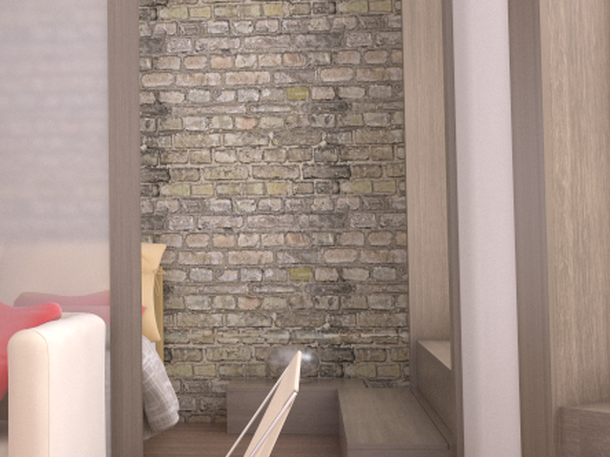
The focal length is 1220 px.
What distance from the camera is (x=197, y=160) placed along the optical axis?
6795 millimetres

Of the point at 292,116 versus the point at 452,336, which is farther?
the point at 292,116

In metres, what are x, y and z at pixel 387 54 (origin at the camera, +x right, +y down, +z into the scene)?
(0.45, -0.96, 6.80)

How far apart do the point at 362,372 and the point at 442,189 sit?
3.73ft

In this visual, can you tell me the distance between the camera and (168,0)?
268 inches

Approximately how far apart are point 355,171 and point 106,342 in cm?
306

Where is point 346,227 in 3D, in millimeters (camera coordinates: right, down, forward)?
(221, -6, 6785)

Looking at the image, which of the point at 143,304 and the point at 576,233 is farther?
the point at 143,304

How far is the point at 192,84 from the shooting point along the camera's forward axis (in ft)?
22.3

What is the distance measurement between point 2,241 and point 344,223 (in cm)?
307

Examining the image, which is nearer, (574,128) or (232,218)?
(574,128)

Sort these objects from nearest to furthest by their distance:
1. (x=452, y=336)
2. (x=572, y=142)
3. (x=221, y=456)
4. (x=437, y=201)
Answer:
(x=572, y=142) → (x=452, y=336) → (x=221, y=456) → (x=437, y=201)

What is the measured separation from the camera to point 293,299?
678cm

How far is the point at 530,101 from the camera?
147 inches

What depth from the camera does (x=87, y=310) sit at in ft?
13.0

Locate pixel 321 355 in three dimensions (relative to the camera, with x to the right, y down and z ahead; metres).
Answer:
(0.08, 0.69, 6.77)

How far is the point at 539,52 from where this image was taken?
3698 millimetres

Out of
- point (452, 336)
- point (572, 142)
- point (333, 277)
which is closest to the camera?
point (572, 142)

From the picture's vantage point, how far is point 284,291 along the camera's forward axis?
6.78 metres

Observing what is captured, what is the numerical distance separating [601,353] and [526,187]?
0.55 metres

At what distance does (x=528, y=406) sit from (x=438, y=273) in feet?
8.57

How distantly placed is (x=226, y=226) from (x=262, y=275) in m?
0.34

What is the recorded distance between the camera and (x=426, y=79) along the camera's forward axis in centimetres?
635
